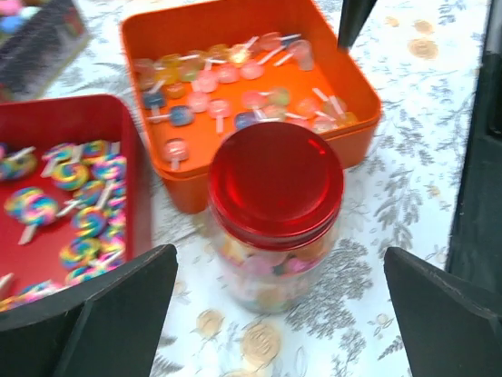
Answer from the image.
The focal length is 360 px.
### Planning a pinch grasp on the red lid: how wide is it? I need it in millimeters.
Width-wise, the red lid comes in at 59 millimeters.

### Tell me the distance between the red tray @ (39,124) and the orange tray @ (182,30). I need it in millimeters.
The orange tray @ (182,30) lies at a distance from the red tray @ (39,124) of about 158 millimeters.

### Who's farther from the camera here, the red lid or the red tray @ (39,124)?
Seen from the camera, of the red lid and the red tray @ (39,124) the further one is the red tray.

